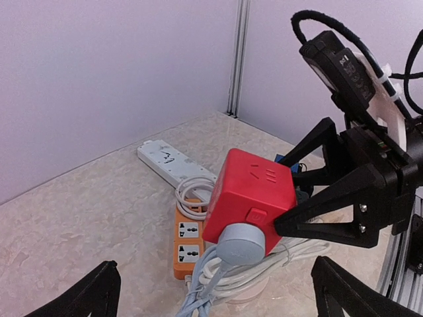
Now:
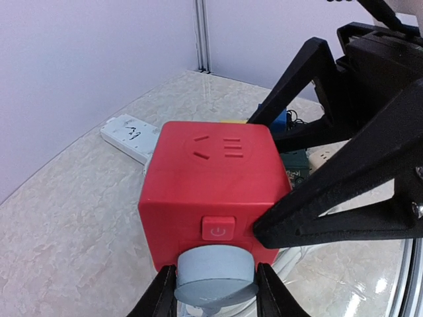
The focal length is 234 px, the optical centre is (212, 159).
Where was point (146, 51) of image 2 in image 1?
[187, 88]
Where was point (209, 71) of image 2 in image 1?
[236, 116]
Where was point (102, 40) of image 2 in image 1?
[154, 71]
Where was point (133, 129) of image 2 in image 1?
[168, 154]
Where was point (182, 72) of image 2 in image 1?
[212, 112]
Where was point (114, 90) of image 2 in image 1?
[154, 116]
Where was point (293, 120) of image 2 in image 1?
[303, 172]
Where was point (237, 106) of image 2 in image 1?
[257, 153]
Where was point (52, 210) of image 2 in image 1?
[84, 206]
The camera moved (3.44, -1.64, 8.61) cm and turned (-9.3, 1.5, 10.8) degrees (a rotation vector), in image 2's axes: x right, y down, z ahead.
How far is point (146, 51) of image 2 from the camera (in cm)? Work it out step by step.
Match in image 1: (187, 88)
Lens distortion: too large to triangulate
Depth ~ 59.1 cm
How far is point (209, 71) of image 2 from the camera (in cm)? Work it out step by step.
Match in image 1: (236, 116)
Lens distortion: small
With the camera's turn undone = (236, 116) rotated by (9.3, -1.5, -10.8) degrees = (218, 72)
Shift in x = 218 - 209 = 9 px, too small to triangulate
Depth ~ 82.0 cm
